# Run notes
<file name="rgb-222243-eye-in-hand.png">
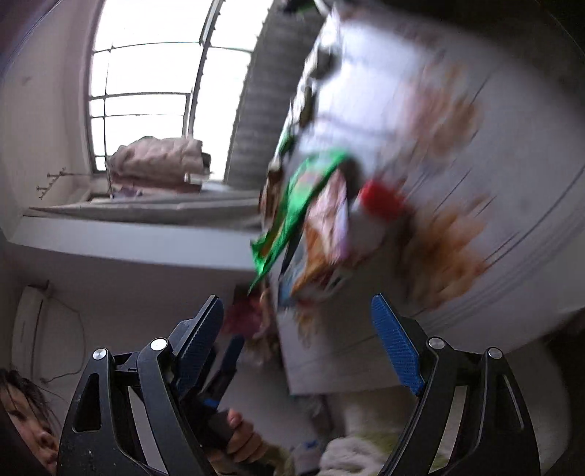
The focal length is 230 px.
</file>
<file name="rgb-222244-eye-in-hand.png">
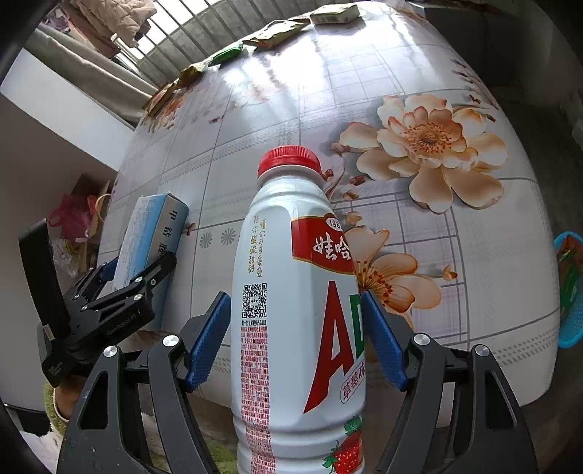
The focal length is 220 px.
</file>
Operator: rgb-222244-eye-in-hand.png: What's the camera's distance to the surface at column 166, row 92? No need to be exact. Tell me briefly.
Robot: Estimated at 15 inches.
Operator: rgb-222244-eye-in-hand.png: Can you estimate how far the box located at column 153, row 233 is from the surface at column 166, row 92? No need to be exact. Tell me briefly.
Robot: Just about 18 inches.
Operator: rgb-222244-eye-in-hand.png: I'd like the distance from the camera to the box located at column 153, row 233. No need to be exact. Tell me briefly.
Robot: The box located at column 153, row 233 sits about 7 inches away.
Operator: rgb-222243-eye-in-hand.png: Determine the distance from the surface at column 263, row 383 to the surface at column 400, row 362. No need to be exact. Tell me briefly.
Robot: It comes to 57 inches.
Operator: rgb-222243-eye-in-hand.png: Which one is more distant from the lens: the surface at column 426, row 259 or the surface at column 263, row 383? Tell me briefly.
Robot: I think the surface at column 263, row 383.
